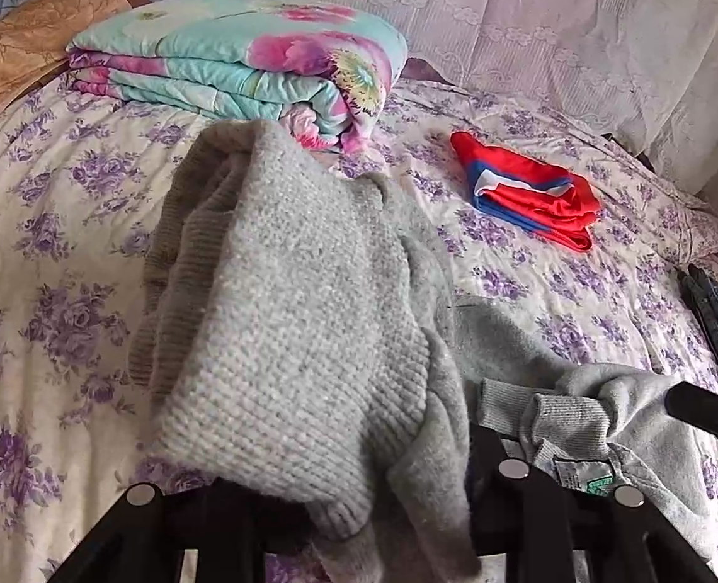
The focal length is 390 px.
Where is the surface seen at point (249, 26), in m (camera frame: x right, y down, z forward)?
(-0.140, -0.326, 0.383)

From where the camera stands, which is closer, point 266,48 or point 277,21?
point 266,48

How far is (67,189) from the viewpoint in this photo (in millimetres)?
252

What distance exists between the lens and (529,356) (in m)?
0.268

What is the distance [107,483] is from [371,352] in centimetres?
15.7

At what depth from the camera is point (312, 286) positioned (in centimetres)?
7.4

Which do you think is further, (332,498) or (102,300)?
(102,300)

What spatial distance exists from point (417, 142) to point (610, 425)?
472mm

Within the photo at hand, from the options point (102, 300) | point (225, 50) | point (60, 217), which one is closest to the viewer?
point (102, 300)

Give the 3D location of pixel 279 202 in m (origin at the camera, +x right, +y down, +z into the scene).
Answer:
(-0.016, -0.018, 0.076)

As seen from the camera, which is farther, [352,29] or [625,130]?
[625,130]

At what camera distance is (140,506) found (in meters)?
0.064

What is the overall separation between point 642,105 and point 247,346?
2.984 feet

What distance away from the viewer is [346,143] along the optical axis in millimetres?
416

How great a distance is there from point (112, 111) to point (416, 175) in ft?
1.257

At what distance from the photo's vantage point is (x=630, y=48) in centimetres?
52.6

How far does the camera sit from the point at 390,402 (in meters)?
0.074

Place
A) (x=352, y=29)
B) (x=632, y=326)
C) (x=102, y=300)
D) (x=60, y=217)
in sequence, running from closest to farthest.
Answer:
1. (x=102, y=300)
2. (x=60, y=217)
3. (x=632, y=326)
4. (x=352, y=29)

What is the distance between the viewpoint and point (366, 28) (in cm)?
51.2

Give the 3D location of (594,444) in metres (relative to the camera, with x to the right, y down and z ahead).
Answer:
(0.157, 0.103, 0.210)

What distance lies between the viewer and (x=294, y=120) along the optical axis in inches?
15.16

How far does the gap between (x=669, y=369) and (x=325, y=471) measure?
52.8 centimetres

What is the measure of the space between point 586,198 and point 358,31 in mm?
425
